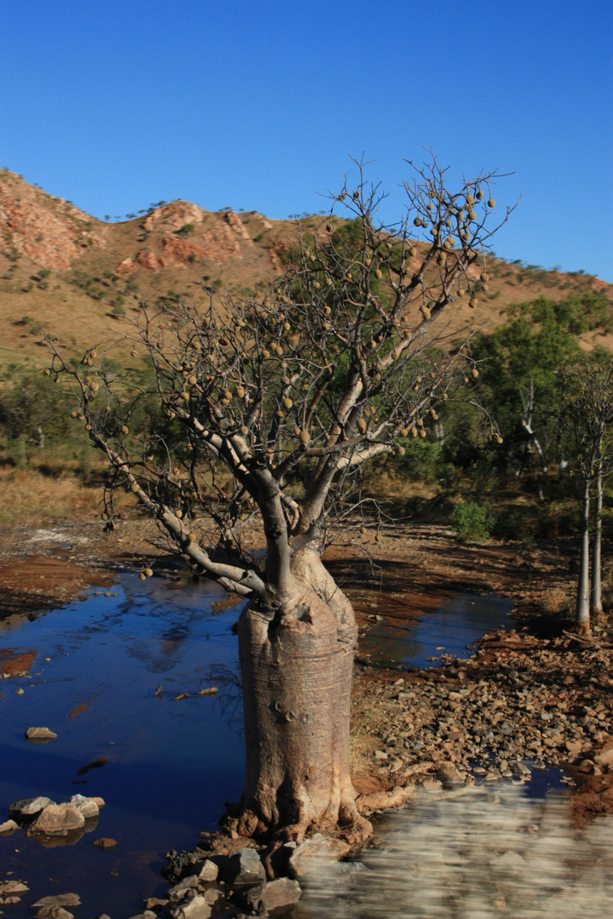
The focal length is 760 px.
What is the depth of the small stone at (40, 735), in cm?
666.4
